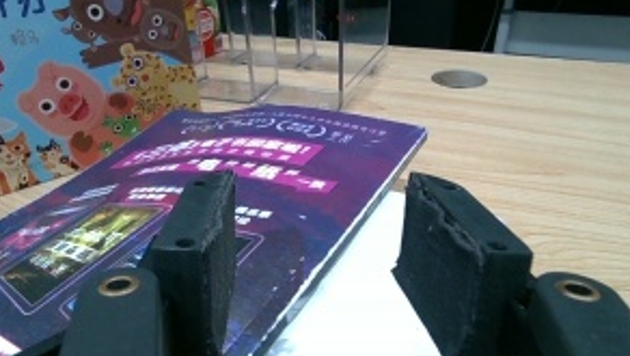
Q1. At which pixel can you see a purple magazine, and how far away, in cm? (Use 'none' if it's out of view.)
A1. (143, 195), 21.4 cm

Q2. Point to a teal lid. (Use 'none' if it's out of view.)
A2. none

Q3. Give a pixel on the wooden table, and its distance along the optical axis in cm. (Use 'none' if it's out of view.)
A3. (603, 139), 33.9 cm

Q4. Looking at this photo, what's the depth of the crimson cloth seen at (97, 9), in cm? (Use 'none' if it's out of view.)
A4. none

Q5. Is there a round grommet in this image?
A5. Yes.

